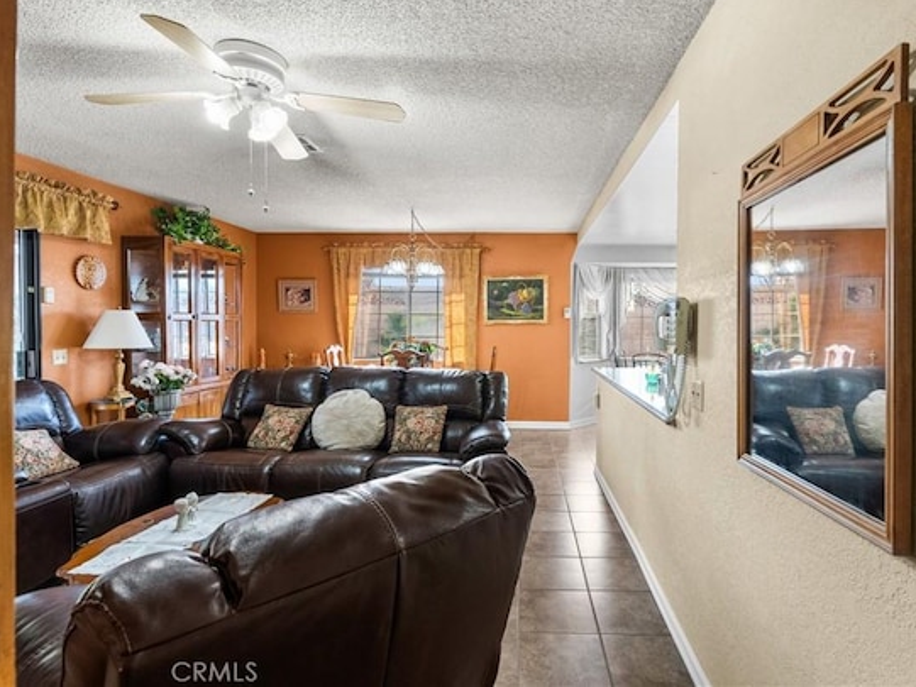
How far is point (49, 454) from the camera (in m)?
2.75
